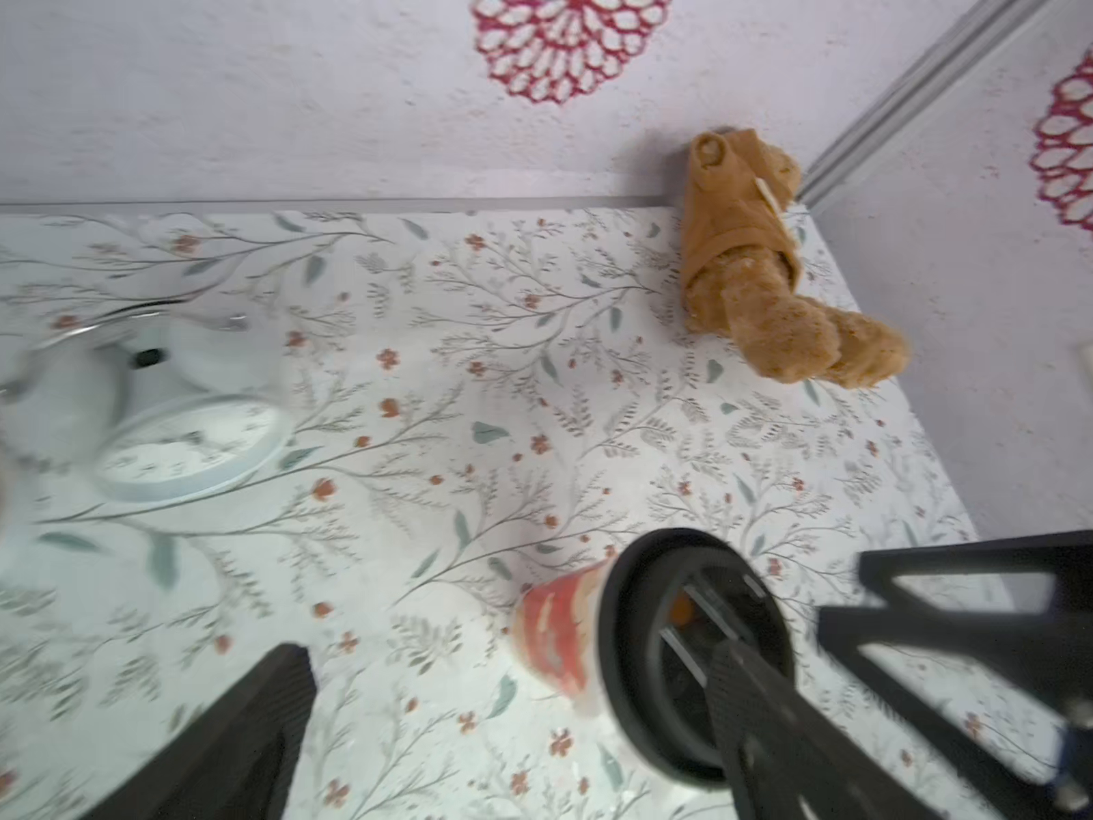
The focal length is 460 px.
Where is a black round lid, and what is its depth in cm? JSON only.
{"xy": [686, 596], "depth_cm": 17.6}
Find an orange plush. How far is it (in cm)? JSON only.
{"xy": [800, 339], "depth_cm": 36.0}
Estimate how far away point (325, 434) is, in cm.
33.1
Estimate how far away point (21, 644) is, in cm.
25.0
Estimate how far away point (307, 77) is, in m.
0.35
